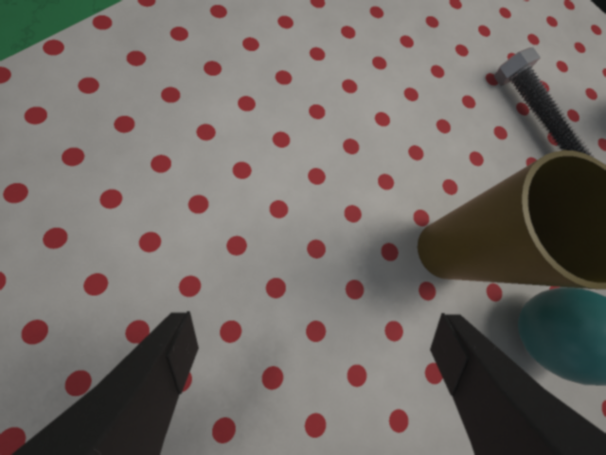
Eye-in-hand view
Operator: How far into the scene is the ball near (567, 334), counting from the camera?
A. 6 cm
B. 4 cm
C. 19 cm
D. 11 cm
Robot: C
Operator: Taking depth into account, what's the distance between the cup near (509, 237) and the spot at (445, 234)?
A. 3 cm
B. 6 cm
Robot: B
Operator: how far is it the ball near (567, 334) to the bolt near (538, 99)
A. 22 cm
B. 32 cm
Robot: A
